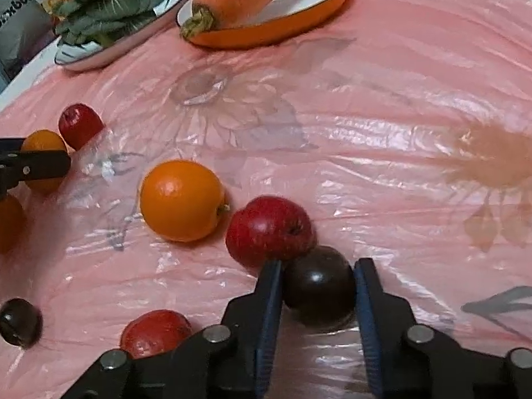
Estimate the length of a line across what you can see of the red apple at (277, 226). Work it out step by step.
Real size ≈ 3.4 cm
Edges: (225, 241), (309, 218)
Size in pixels = √((309 - 225)² + (241 - 218)²) = 87 px
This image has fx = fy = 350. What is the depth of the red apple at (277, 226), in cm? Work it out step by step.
Depth = focal length · real size / size in pixels = 350 · 3.4 / 87 = 13.7 cm
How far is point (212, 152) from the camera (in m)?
0.185
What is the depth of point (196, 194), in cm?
14.4
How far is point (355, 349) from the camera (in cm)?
11.3
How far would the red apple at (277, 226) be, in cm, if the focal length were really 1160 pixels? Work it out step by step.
Depth = focal length · real size / size in pixels = 1160 · 3.4 / 87 = 45.3 cm
